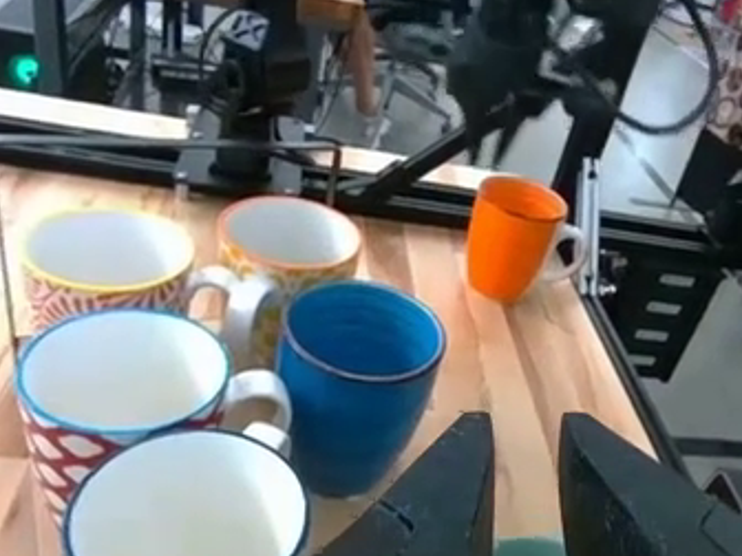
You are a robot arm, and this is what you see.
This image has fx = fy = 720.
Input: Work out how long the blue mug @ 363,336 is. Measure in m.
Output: 0.121 meters
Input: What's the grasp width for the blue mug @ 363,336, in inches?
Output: 3.1 inches
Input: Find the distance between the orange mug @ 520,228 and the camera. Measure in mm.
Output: 654 millimeters
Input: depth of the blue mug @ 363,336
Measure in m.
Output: 0.417 meters
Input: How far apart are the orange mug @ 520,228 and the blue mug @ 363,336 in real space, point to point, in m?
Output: 0.277 meters
